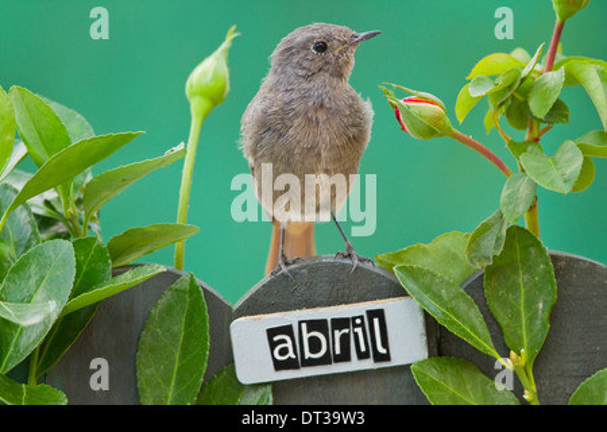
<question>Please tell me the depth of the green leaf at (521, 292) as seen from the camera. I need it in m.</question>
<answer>I'd estimate 0.429 meters.</answer>
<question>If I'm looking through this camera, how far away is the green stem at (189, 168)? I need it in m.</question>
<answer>Maybe 0.485 meters.</answer>
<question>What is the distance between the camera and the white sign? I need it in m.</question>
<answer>It's roughly 0.444 meters from the lens.</answer>
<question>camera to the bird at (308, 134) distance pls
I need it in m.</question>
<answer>That's 0.486 meters.</answer>
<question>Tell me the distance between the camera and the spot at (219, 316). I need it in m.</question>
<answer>Around 0.448 meters.</answer>
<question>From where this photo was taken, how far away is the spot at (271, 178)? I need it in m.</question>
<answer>Close to 0.498 meters.</answer>
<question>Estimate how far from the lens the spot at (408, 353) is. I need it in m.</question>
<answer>It's about 0.442 meters away.</answer>
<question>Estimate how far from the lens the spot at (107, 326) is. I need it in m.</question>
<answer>I'd estimate 0.452 meters.</answer>
